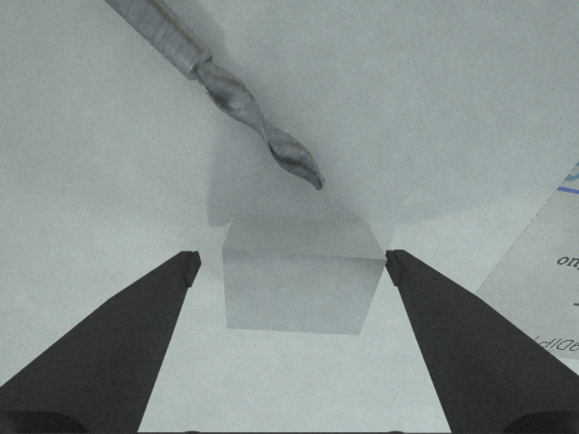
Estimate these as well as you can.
(1) Distance of the spot at (516, 82) from the lens? Give it in cm.
Solution: approximately 9.4 cm
(2) is the spot at (283, 350) behind the spot at (455, 196) depth-wise
True or false?
Solution: true
(3) Find the distance between the block located at (299, 274) and the spot at (394, 221). Give it in cm.
Solution: approximately 5.6 cm
(4) The block located at (299, 274) is how far from the camera? Give it in cm.
Solution: approximately 10.5 cm
(5) I need to know which of the spot at (133, 186) and the spot at (169, 87) is farther from the camera.
Solution: the spot at (133, 186)
